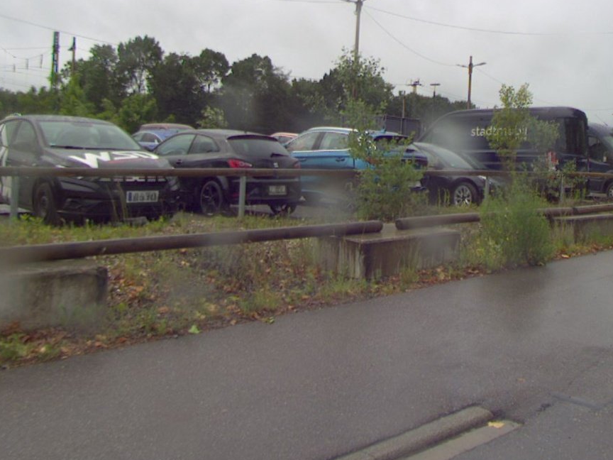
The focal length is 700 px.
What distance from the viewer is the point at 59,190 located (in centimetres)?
881

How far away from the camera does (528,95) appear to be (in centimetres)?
1333

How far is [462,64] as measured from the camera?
5067 centimetres

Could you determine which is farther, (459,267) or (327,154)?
(327,154)

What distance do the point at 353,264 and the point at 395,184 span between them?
4.24 m

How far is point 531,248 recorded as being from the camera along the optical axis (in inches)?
325

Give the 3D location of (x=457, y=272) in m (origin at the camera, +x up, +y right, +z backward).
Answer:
(-0.44, 1.61, -7.47)

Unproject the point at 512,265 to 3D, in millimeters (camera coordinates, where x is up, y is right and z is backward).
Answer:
(-382, 2355, -7968)

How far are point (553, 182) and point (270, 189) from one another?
6.10 meters

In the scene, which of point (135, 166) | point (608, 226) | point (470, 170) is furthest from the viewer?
point (470, 170)

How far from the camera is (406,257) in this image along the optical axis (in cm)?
736

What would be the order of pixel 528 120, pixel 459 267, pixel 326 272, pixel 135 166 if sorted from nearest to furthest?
pixel 326 272, pixel 459 267, pixel 135 166, pixel 528 120

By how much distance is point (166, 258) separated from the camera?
6.98m

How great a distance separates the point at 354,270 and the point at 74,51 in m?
40.3

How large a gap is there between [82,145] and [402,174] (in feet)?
15.0

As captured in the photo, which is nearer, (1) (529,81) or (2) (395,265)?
(2) (395,265)

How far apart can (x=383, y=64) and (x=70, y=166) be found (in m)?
5.12

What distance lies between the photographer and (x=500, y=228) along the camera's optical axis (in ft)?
26.4

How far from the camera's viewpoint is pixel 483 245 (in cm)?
867

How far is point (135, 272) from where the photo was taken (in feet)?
20.9

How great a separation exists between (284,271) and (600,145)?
56.4 ft

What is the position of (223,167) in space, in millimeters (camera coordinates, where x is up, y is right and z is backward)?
(796, -1089, -9384)
